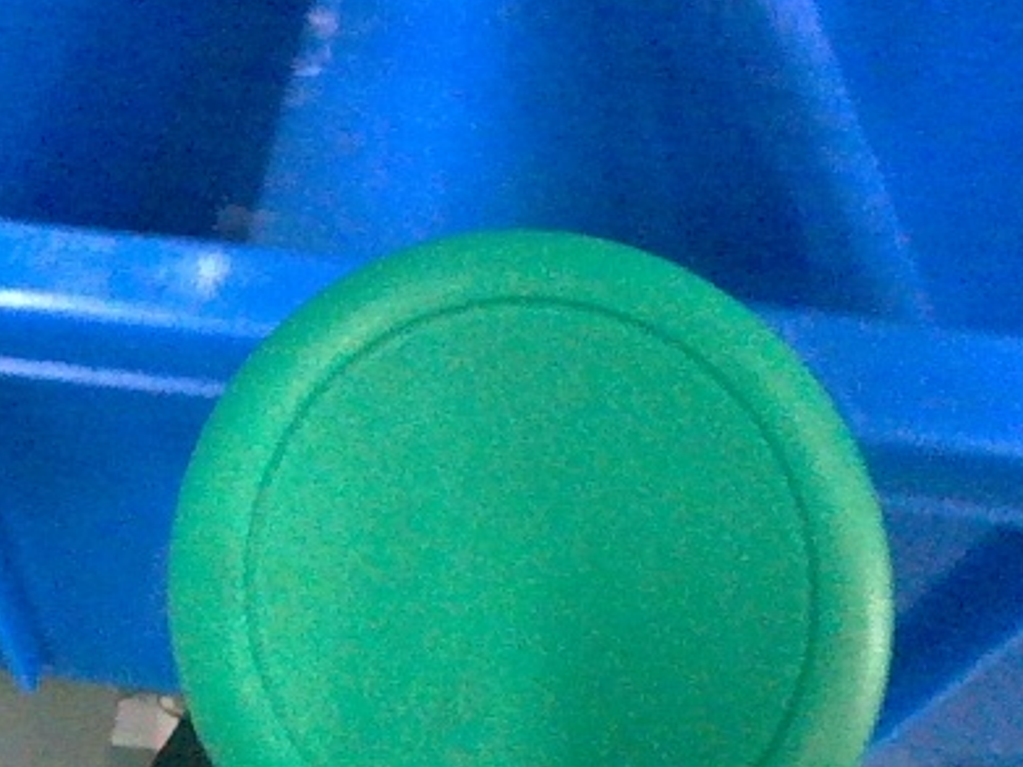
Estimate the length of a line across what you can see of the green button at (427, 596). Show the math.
True size ≈ 4.5 cm
Opposite edges: (168, 596), (890, 596)
Apparent size = 890 − 168 = 722 px
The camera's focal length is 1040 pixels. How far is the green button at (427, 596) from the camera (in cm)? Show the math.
Depth = focal length × true size / apparent size = 1040 × 4.5 / 722 = 6.5 cm
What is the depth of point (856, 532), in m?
0.062
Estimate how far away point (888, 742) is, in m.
0.237
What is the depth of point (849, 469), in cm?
6.3
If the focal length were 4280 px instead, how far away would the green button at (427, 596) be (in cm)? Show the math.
Depth = focal length × true size / apparent size = 4280 × 4.5 / 722 = 26.7 cm
